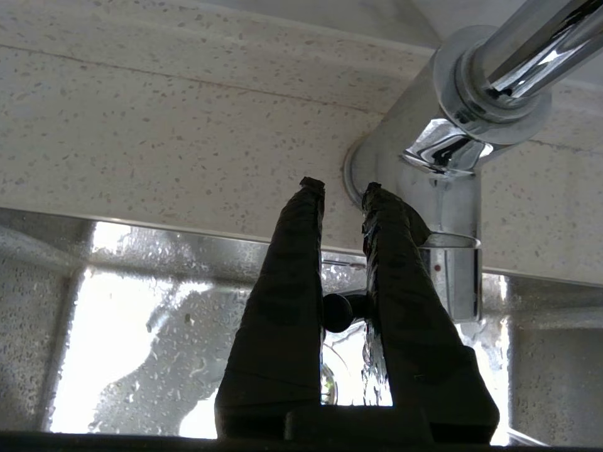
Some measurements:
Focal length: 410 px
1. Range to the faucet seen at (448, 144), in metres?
Depth: 0.156 m.
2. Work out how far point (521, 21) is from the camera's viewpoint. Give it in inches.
Somewhere near 4.7 in.
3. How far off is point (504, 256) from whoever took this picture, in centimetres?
Maybe 25.2 cm.
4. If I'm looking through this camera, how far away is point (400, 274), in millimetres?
98 mm or so.
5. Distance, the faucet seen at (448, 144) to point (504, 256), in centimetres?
It's about 12.9 cm.
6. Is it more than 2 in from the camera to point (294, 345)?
Yes.
